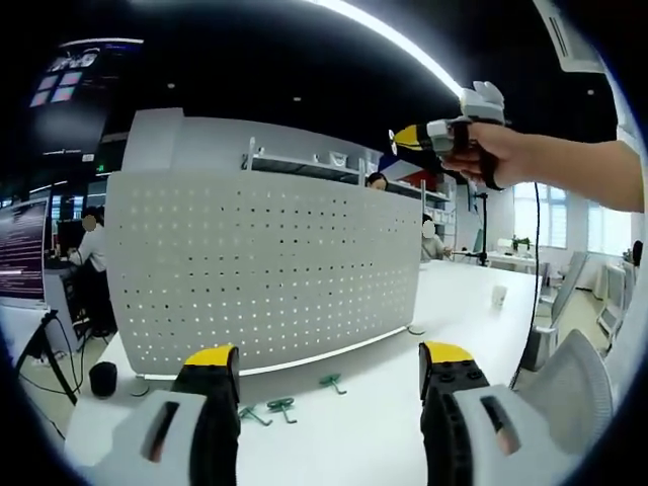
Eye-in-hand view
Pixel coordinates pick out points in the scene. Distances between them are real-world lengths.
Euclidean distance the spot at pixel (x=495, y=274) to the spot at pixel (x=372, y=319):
142 cm
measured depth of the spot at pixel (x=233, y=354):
9 cm
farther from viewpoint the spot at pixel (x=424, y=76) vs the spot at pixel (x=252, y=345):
the spot at pixel (x=424, y=76)
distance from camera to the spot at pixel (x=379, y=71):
175 cm
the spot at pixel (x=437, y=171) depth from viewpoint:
458 cm
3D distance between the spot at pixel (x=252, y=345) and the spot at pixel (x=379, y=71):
266 cm
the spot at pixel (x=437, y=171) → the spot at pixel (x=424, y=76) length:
330 cm
